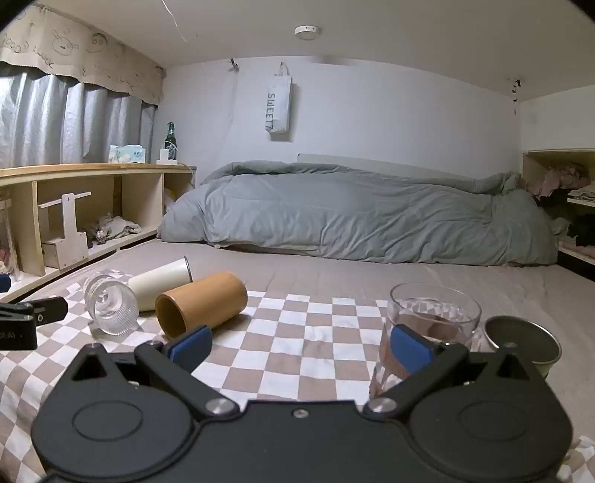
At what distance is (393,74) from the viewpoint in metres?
1.213

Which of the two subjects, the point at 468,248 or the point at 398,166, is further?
the point at 398,166

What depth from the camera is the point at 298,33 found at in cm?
92.9

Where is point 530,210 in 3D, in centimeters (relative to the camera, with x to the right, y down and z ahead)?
(119.1, -24.9, 108.1)

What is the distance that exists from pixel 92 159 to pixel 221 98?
2.510 ft

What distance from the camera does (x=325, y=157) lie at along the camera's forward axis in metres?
1.367

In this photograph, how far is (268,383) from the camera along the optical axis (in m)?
0.278

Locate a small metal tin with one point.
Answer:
[523, 343]

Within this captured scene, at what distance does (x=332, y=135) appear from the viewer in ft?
4.412

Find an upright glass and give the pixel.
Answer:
[427,327]

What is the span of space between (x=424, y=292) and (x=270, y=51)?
58.72 inches

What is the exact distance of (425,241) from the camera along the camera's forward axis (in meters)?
1.054

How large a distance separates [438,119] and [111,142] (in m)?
1.733

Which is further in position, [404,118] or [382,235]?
[404,118]

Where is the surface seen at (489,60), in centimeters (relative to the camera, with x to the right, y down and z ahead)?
(90.2, -96.1, 85.9)

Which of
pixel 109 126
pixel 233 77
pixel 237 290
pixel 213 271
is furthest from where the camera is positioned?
pixel 233 77

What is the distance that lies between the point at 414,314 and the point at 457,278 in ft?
2.720

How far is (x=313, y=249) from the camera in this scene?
3.492ft

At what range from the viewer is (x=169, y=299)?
33.8 centimetres
